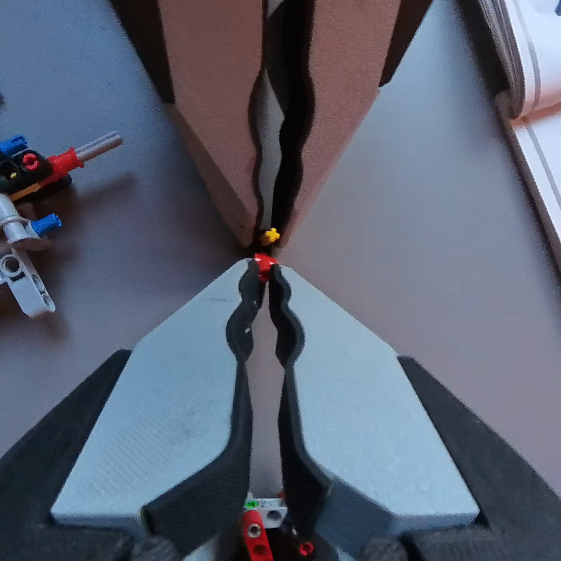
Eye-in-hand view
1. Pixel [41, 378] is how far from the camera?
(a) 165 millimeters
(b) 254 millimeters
a
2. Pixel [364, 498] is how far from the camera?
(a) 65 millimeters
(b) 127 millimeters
a
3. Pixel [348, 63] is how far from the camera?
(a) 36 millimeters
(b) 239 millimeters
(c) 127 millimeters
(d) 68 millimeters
c
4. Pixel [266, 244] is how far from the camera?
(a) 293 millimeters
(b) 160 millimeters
b
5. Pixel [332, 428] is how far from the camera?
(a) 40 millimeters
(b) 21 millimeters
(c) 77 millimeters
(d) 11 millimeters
c
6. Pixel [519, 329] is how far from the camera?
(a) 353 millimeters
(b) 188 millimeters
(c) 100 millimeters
b
